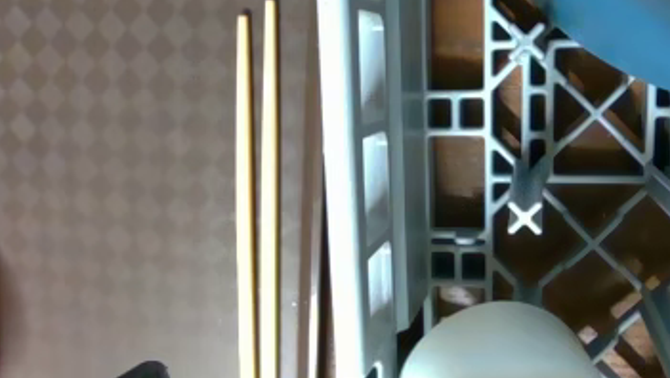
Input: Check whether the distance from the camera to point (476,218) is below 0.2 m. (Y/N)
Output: N.
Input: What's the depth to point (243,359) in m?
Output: 0.325 m.
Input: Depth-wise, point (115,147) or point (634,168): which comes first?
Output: Point (634,168).
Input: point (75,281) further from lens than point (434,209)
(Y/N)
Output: Y.
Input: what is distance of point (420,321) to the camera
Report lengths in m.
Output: 0.283 m.
